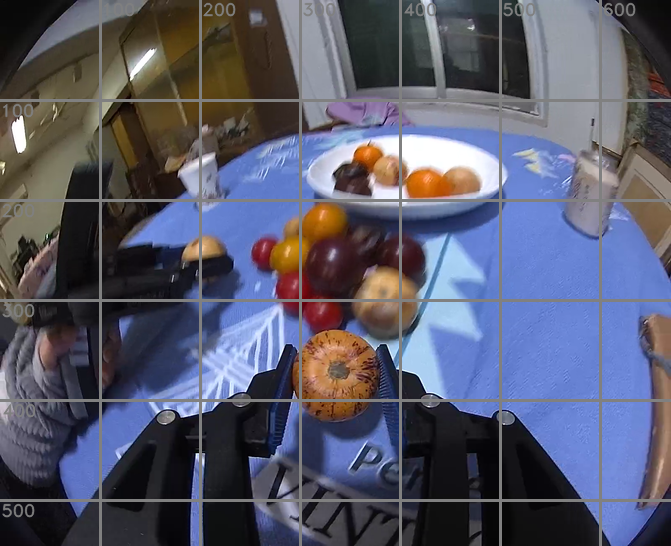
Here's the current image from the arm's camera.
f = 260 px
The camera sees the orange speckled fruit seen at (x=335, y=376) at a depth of 4.0 inches.
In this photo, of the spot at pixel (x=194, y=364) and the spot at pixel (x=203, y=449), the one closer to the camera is the spot at pixel (x=203, y=449).
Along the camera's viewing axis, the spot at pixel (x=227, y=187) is 18.3 inches out.
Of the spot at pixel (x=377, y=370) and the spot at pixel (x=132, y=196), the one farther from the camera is the spot at pixel (x=132, y=196).
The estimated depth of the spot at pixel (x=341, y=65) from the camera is 43.6 inches.
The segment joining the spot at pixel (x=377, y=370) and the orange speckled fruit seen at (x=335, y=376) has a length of 0.7 inches.
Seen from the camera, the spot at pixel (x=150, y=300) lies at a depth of 5.3 inches.
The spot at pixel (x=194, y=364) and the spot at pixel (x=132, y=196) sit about 84.9 inches from each other.
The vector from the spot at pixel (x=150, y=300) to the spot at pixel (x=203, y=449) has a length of 4.4 inches.
